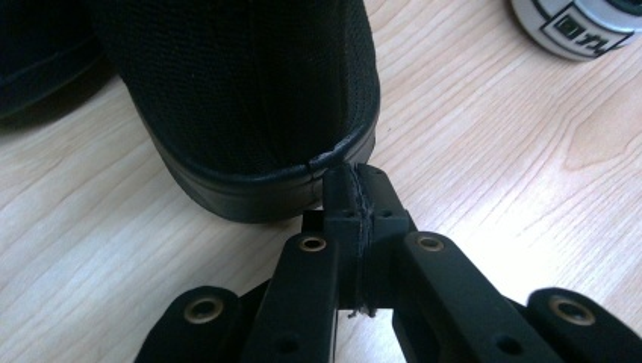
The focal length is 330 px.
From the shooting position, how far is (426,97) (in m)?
0.154

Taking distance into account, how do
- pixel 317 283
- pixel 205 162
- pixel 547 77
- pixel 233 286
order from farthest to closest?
pixel 547 77 → pixel 233 286 → pixel 205 162 → pixel 317 283

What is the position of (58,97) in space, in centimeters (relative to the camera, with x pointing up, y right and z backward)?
(3.5, -11.0, -13.7)

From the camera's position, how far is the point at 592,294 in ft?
0.440

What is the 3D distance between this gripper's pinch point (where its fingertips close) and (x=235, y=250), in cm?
4.8

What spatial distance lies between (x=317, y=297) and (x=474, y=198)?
0.355 ft

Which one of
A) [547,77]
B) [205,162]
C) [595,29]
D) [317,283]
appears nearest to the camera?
[317,283]

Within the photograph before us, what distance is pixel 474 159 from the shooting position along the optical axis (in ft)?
0.482

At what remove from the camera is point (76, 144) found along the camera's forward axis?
0.431 feet

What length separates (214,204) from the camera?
0.116 metres

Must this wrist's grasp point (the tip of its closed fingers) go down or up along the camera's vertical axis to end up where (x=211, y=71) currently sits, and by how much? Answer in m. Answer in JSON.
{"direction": "up", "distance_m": 0.034}

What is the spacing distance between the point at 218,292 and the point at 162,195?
0.081m

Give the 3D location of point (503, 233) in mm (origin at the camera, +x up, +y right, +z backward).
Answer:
(-22, 77, -138)

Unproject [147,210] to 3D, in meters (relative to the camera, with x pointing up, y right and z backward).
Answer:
(-0.011, -0.067, -0.126)

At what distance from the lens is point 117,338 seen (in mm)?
113

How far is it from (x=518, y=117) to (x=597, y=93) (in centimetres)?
4.9

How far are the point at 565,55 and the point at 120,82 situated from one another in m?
0.211

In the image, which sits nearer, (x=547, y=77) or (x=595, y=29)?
(x=595, y=29)

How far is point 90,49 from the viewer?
117 mm

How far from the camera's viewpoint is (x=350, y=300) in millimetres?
82

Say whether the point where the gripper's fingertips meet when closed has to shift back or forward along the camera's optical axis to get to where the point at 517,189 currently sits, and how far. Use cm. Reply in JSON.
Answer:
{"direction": "forward", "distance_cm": 3.1}

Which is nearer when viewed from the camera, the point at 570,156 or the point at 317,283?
the point at 317,283

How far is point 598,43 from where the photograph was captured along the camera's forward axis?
0.493 ft

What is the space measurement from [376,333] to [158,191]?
0.100 metres

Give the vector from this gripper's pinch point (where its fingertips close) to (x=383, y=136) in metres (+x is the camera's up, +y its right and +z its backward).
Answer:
(0.027, 0.018, -0.032)

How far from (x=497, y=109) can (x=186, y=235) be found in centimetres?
14.9

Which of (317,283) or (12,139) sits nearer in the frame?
(317,283)
